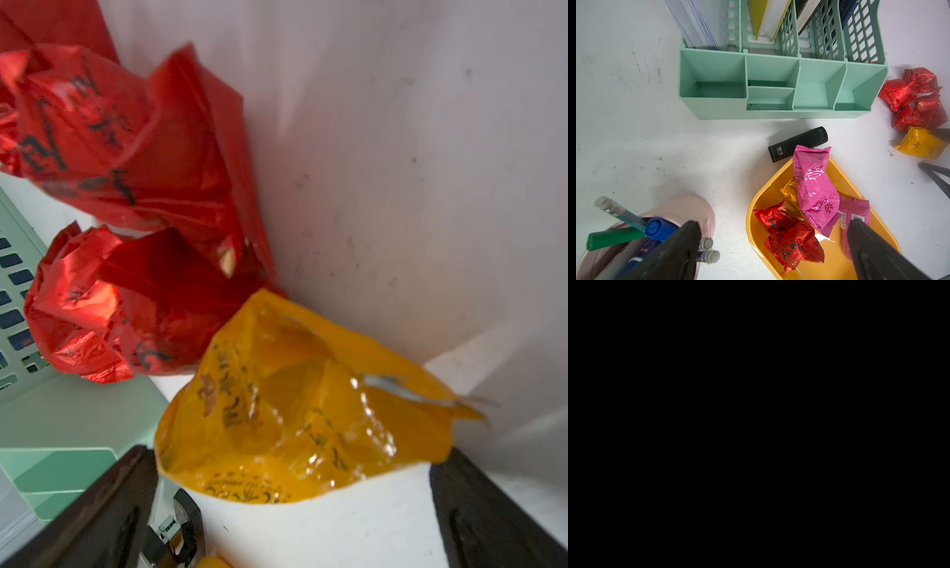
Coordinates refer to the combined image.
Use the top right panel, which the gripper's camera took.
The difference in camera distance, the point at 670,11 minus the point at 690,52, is -3.1 centimetres.
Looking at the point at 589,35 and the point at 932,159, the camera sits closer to the point at 589,35.
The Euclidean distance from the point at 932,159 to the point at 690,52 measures 51.9 centimetres.
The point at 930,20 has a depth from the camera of 42.1 centimetres.
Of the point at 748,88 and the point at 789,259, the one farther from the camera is the point at 748,88.
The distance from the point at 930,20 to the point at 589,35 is 81.4 centimetres.
